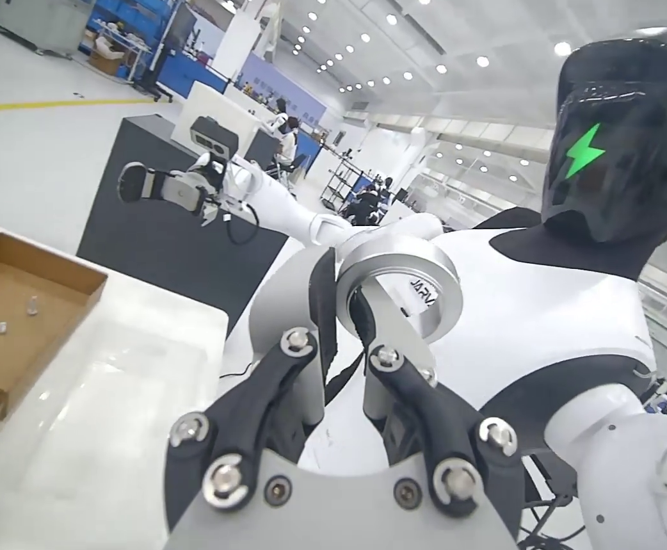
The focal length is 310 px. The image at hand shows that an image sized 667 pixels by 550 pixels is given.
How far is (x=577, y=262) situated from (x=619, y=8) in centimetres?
529.5

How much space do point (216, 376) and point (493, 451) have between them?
70.2cm

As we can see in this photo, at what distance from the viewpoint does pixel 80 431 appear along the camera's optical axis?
44.5 cm

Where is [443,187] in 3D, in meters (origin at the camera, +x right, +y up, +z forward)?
(2.447, 1.944, 6.717)

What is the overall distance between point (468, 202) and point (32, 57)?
7545 mm

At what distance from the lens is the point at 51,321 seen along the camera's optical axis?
0.556 metres

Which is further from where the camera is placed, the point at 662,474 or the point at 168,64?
the point at 168,64

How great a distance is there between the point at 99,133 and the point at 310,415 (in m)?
4.299

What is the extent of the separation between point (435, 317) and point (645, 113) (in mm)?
345

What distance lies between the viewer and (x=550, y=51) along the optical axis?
443.0 centimetres

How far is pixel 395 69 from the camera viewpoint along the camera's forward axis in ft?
23.628

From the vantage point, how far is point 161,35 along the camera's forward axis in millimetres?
4986

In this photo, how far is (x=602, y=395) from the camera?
0.261 metres

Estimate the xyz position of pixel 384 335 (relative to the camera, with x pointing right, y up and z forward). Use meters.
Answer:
(0.016, -0.020, 0.098)

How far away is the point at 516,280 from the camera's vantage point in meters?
0.331

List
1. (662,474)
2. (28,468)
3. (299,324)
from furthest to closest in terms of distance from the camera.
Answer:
(28,468) → (662,474) → (299,324)

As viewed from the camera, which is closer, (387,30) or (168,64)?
(168,64)

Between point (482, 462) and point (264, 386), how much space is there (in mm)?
54

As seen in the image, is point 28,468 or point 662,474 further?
point 28,468

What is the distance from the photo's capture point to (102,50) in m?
4.819

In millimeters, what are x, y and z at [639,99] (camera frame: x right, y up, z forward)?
(301, 173, 270)

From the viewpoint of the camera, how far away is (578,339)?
0.900 feet

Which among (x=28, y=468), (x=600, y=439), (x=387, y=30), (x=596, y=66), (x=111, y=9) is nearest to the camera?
(x=600, y=439)
